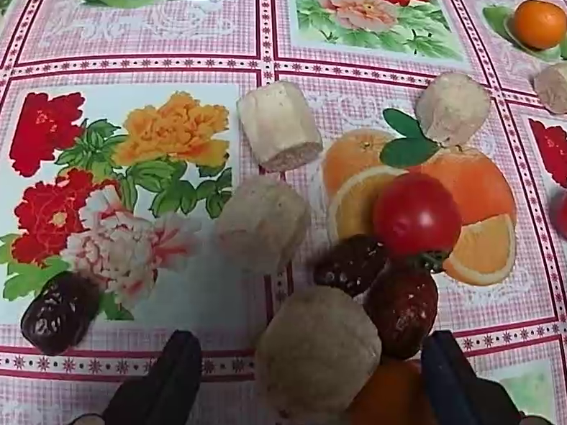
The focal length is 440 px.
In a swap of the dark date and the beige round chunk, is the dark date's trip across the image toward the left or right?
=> right
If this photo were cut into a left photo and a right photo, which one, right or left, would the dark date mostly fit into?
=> left
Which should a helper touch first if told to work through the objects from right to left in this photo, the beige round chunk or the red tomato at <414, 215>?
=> the red tomato
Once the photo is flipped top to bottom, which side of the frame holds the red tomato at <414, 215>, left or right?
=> right
